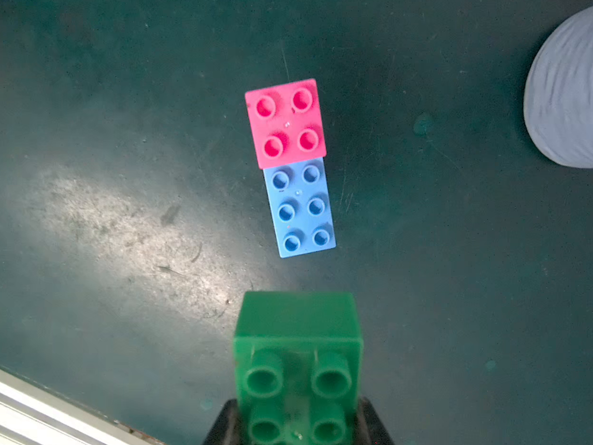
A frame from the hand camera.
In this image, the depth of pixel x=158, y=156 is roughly 24 centimetres.
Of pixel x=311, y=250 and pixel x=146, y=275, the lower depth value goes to pixel x=311, y=250.
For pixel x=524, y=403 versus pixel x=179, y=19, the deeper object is pixel x=524, y=403.
